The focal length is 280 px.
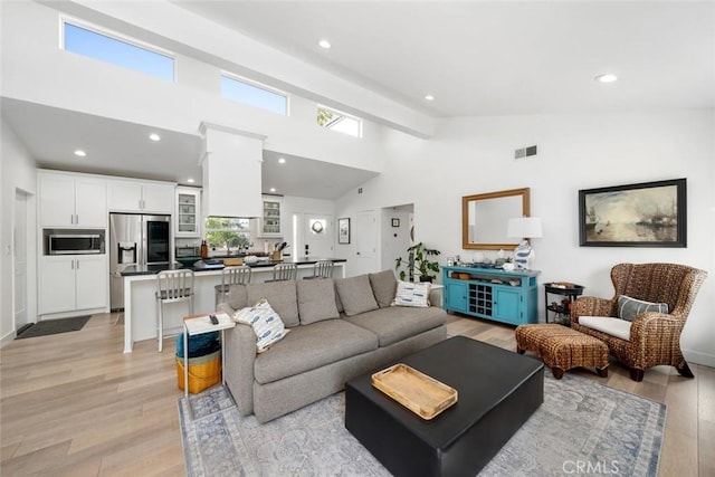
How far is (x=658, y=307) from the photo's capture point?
103 inches

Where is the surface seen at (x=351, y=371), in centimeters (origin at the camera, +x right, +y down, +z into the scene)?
(-5, 113, 238)

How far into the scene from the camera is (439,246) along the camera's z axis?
5.38m

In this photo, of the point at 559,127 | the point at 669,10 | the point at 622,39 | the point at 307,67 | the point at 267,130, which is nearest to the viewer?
the point at 669,10

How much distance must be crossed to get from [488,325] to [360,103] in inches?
144

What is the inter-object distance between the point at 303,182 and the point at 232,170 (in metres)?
2.45

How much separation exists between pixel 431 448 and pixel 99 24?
3768mm

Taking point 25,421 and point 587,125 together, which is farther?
point 587,125

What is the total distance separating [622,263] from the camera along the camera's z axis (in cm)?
331

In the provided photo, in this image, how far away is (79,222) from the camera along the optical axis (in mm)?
4555

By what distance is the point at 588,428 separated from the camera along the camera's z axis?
1.90m

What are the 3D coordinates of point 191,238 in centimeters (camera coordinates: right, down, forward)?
(-350, 0, 591)

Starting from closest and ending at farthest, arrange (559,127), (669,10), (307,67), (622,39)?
1. (669,10)
2. (622,39)
3. (307,67)
4. (559,127)

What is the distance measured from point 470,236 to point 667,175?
238 cm

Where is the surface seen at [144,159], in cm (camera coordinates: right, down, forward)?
(-344, -128, 453)

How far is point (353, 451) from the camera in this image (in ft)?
5.59

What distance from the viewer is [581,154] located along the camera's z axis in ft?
12.0

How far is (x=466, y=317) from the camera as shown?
15.0ft

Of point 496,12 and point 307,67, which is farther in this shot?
point 307,67

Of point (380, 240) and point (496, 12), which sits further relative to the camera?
point (380, 240)

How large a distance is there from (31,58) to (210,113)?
176 centimetres

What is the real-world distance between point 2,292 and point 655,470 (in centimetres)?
614

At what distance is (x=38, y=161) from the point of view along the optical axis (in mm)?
4328
